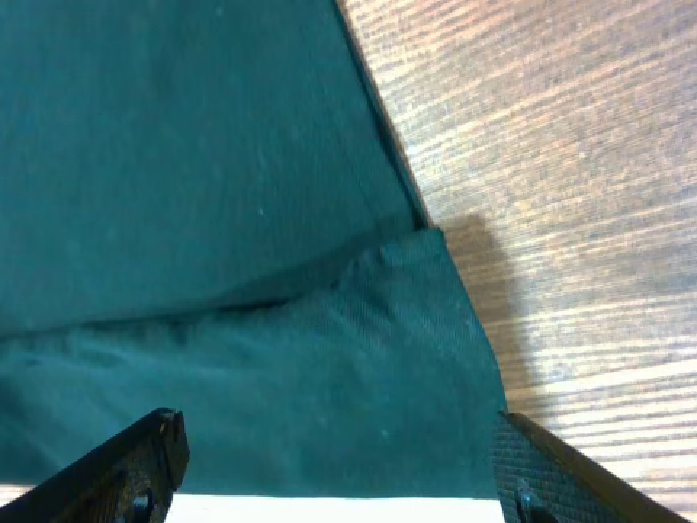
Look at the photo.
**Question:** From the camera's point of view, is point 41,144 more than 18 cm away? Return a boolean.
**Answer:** True

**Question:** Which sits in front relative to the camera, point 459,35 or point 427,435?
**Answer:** Point 459,35 is the nearer one.

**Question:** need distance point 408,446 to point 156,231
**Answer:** Around 15.7 cm.

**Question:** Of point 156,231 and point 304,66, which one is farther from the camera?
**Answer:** My answer is point 156,231.

